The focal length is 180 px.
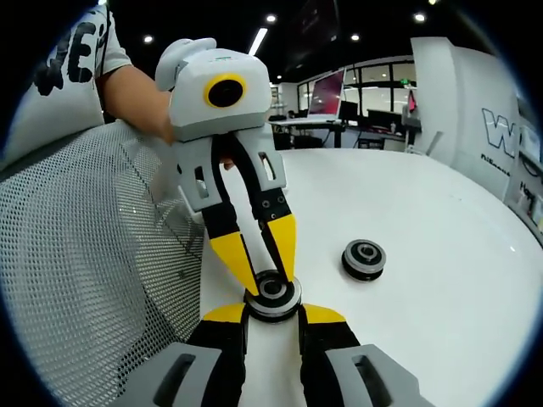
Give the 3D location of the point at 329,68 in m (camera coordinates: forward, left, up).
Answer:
(2.968, -1.323, 3.469)

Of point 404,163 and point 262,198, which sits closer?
point 262,198

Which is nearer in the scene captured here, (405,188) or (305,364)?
(305,364)

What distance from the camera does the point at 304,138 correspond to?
2.526 metres

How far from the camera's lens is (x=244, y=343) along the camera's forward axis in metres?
0.080

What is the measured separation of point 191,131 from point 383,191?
1.114ft

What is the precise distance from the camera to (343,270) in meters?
0.155

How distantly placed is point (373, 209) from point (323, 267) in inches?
5.84

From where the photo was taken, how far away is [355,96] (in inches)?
118.39

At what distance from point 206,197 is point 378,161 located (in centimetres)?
58.1

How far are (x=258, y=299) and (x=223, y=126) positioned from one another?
0.125 meters

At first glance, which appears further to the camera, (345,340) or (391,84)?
(391,84)

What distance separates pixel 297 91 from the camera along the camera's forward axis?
4315 millimetres

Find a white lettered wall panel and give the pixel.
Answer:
(461, 109)

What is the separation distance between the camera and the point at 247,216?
24.2 cm

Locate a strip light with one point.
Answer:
[255,41]

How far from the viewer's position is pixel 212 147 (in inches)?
4.86

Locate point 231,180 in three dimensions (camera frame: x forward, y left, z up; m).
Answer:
(0.370, 0.090, 0.076)

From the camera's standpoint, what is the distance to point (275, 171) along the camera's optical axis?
13.2cm
